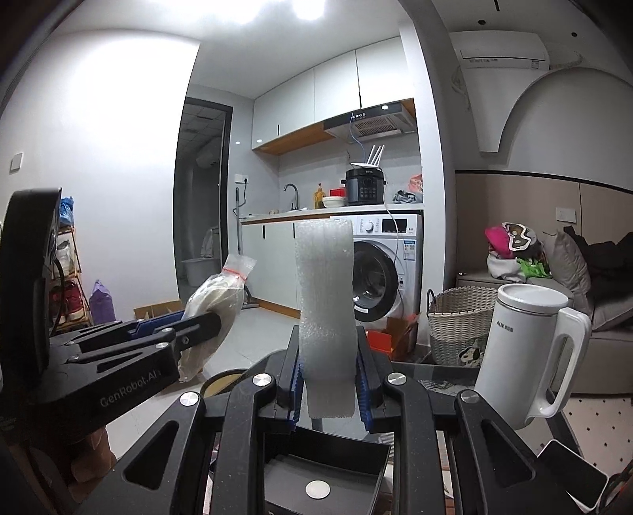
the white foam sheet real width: 2 cm
